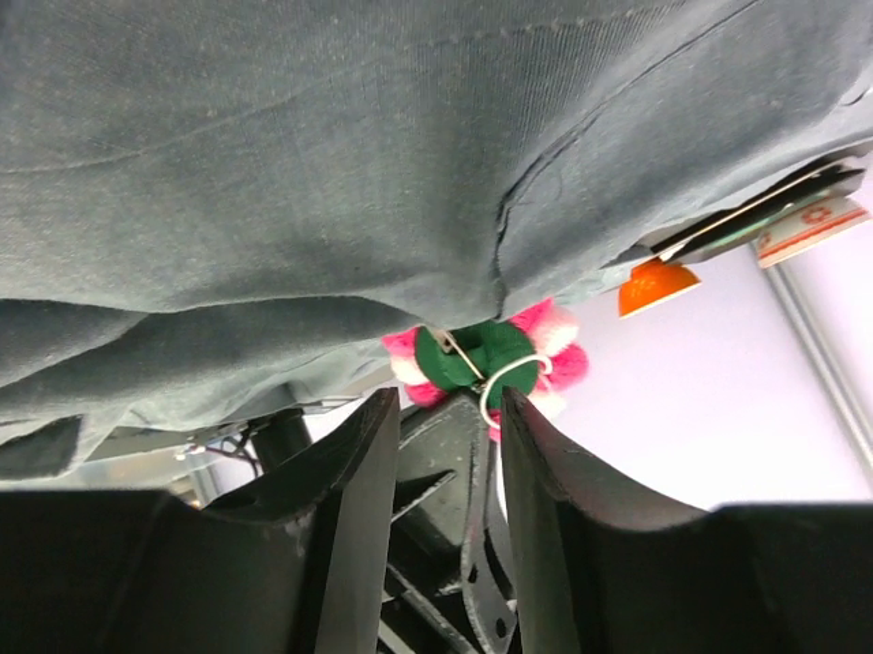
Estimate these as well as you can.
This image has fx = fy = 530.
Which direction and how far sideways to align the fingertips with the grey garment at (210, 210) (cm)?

4.6 to the left

